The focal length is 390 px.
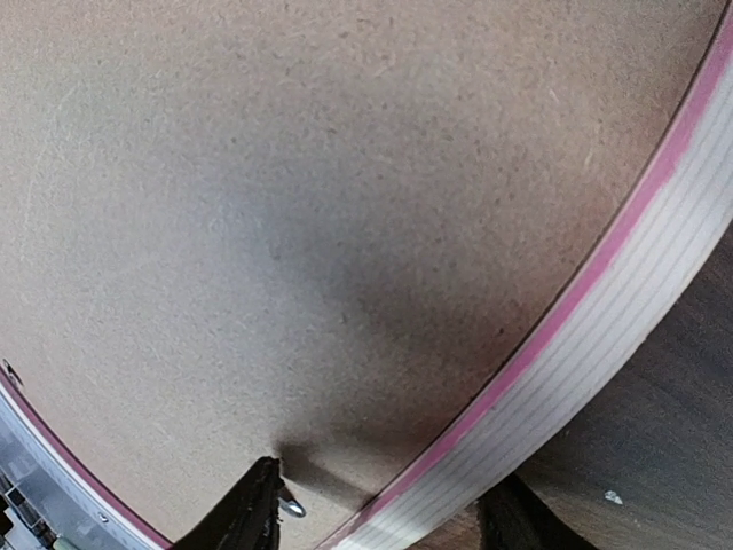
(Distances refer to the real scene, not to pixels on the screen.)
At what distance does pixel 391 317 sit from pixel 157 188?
2.38 inches

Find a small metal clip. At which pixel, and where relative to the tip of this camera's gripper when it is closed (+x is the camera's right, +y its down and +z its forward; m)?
[292, 504], offset (-0.026, 0.017, 0.012)

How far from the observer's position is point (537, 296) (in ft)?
0.220

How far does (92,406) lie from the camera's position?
12.4cm

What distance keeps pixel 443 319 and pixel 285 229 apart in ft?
0.115

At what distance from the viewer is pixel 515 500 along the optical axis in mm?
68

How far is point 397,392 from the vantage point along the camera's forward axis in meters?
0.081

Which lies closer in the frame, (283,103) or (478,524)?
(283,103)

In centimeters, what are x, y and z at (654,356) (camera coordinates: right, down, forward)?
(6.1, 1.8, 6.7)

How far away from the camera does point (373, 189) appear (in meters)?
0.068

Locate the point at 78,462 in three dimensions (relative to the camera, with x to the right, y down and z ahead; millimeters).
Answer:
(-163, 105, 155)

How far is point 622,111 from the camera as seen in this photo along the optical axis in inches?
2.09

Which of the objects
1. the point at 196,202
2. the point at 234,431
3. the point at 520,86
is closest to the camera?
the point at 520,86

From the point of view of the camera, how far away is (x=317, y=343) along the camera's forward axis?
81 mm

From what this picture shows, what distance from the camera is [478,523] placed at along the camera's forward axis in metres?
0.087

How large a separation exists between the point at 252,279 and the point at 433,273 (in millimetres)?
37

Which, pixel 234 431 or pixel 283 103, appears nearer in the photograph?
pixel 283 103

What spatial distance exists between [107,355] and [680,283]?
153 mm
